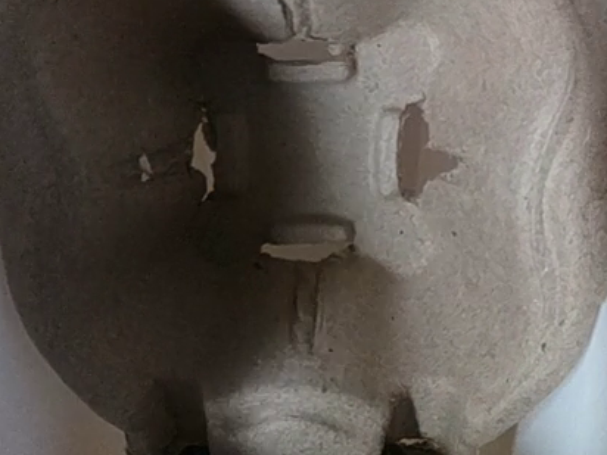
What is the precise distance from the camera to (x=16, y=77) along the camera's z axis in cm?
6.8

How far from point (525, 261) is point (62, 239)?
76 mm

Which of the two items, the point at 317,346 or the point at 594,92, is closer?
the point at 594,92

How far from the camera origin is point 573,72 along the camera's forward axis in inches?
2.52

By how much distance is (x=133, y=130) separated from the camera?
87 mm

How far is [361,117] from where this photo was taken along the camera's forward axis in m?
0.098

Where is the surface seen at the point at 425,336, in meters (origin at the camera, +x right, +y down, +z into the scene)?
(0.023, 0.021, 0.093)

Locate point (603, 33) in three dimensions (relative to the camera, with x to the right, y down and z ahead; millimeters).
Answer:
(45, -28, 62)

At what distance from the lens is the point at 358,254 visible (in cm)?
10.5

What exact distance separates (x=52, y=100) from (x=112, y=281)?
35mm

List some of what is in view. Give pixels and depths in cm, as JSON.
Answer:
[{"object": "grey pulp cup carrier", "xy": [422, 78], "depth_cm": 8.9}]

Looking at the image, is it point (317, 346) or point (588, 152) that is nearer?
point (588, 152)

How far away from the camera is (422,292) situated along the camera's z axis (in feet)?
0.318

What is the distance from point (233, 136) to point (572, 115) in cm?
6.5

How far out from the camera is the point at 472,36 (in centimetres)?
7.6

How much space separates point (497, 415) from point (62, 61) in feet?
0.309

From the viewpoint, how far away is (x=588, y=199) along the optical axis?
0.068 m
